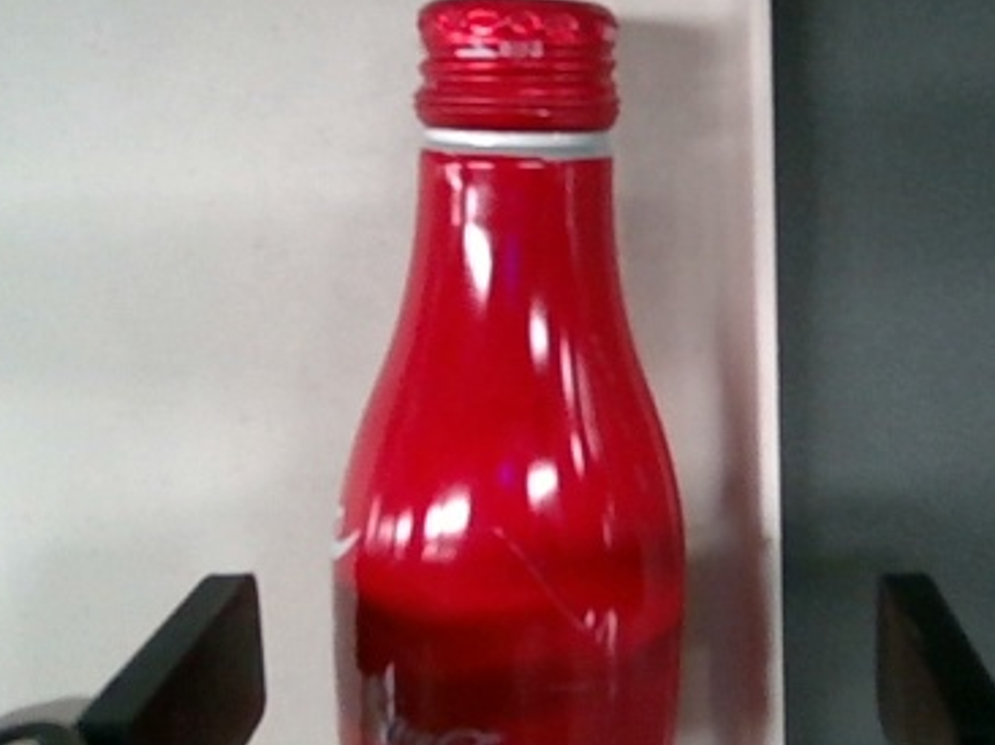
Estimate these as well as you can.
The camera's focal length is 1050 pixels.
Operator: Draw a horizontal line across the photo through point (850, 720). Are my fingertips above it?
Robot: yes
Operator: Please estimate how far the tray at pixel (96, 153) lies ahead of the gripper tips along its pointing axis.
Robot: 39 mm
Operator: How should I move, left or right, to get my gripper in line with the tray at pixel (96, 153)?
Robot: left
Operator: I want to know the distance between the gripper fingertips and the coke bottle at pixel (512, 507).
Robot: 25 mm
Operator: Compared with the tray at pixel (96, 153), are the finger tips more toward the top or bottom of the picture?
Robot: bottom
